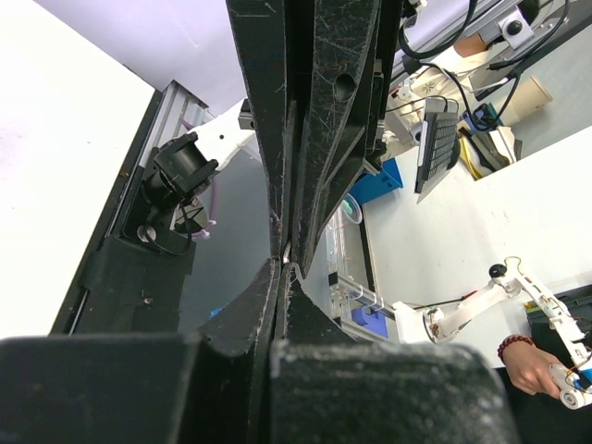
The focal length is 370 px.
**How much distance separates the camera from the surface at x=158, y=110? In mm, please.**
712

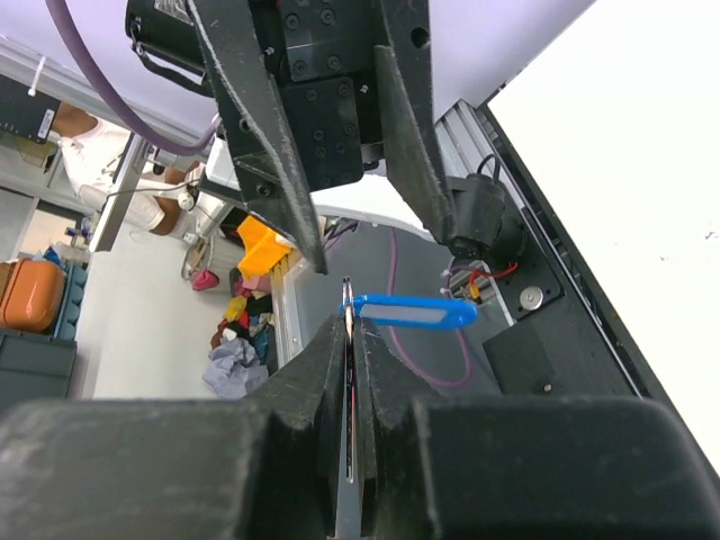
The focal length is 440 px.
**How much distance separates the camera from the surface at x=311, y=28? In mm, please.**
181

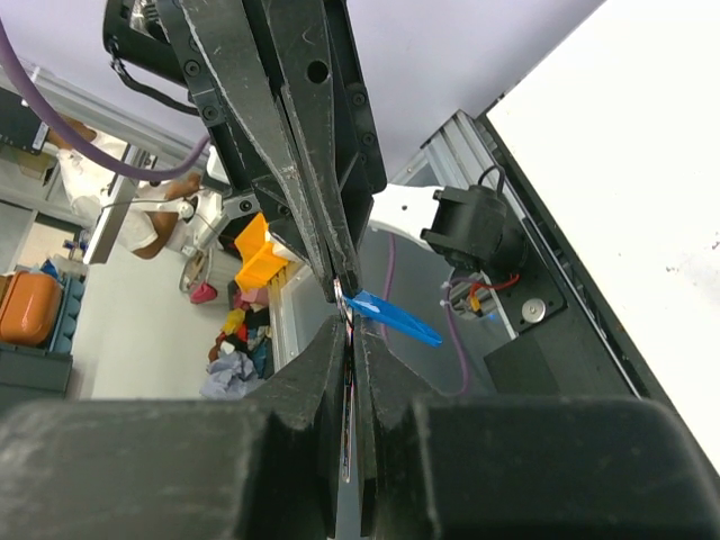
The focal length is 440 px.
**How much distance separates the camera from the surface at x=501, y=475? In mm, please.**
30

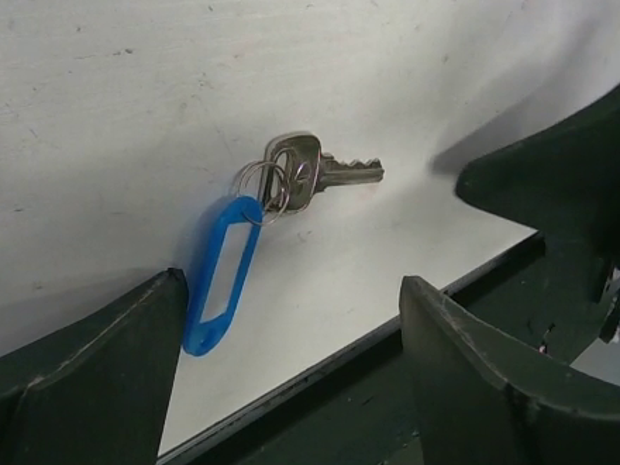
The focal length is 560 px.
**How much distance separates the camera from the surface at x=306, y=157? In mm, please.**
166

